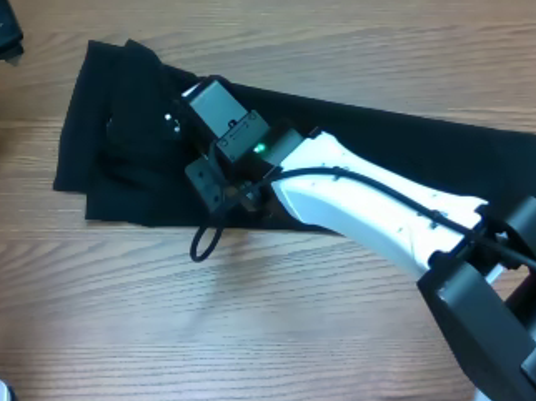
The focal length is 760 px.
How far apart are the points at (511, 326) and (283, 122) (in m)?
0.265
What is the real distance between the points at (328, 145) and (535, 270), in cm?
17.7
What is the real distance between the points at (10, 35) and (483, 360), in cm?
49.0
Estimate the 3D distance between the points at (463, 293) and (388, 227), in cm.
7.9
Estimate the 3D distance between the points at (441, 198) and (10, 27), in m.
0.425
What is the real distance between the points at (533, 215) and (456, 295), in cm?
7.2
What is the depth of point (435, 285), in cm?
45.9
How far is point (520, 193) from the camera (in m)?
0.478
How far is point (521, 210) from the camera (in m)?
0.470
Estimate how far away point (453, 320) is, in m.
0.458
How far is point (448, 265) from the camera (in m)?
0.465
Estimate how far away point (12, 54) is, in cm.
73.8
